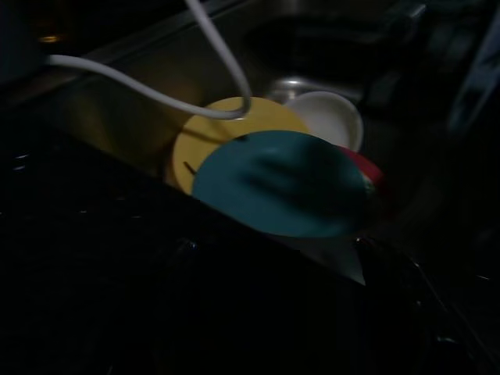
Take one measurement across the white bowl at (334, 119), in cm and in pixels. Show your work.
True span ≈ 12.1 cm
Opposite edges: (292, 99), (362, 132)
Apparent span = √((362 - 292)² + (132 - 99)²) = 77 px
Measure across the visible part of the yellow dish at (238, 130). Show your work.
True span ≈ 19.4 cm
Opposite edges: (172, 165), (285, 107)
Apparent span = √((285 - 172)² + (165 - 107)²) = 127 px
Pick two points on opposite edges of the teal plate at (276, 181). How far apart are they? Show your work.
True span ≈ 20.7 cm
Opposite edges: (201, 166), (366, 199)
Apparent span = √((366 - 201)² + (199 - 166)²) = 168 px
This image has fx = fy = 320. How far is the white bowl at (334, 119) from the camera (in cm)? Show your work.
Depth = focal length · true span / apparent span = 320 · 12.1 / 77 = 50.3 cm
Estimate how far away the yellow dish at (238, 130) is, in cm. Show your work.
Depth = focal length · true span / apparent span = 320 · 19.4 / 127 = 48.9 cm
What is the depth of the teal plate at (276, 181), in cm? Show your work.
Depth = focal length · true span / apparent span = 320 · 20.7 / 168 = 39.4 cm
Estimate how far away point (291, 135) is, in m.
0.44
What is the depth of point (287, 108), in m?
0.49
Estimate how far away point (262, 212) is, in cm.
36.2
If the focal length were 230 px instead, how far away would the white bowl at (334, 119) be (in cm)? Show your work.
Depth = focal length · true span / apparent span = 230 · 12.1 / 77 = 36.1 cm
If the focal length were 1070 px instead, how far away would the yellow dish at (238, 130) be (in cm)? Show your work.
Depth = focal length · true span / apparent span = 1070 · 19.4 / 127 = 163.4 cm
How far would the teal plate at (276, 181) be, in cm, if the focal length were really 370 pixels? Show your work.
Depth = focal length · true span / apparent span = 370 · 20.7 / 168 = 45.6 cm
